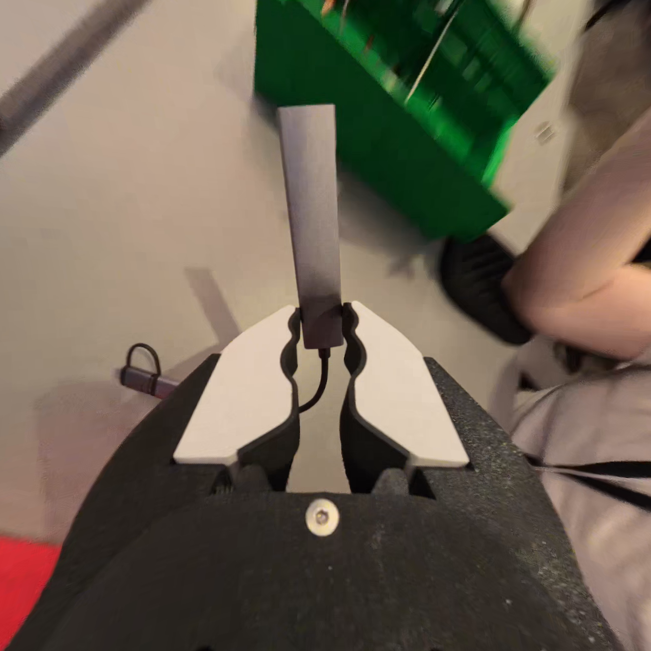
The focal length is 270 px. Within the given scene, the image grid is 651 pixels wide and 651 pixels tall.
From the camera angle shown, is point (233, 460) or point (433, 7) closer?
point (233, 460)

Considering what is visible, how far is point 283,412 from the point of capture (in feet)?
0.241

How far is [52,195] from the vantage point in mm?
206

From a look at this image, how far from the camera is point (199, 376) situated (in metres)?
0.084

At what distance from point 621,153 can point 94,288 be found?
18.10 inches

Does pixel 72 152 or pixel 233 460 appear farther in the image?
pixel 72 152

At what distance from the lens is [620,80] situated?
2334mm

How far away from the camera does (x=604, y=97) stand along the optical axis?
2.186m

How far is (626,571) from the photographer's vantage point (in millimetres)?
264

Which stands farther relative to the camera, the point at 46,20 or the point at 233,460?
the point at 46,20

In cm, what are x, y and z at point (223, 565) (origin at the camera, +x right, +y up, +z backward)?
(-1.6, -3.8, -4.3)

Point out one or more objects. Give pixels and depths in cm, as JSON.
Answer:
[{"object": "slim grey hub", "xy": [312, 211], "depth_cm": 11.5}, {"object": "green bin", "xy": [405, 123], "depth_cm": 23.8}]

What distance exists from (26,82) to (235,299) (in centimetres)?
22.0

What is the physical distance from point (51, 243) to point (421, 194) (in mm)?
332

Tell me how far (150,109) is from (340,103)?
169 millimetres

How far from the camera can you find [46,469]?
186 millimetres

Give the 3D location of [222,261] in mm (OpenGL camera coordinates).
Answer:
(-94, 58, -249)

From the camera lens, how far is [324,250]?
123 mm
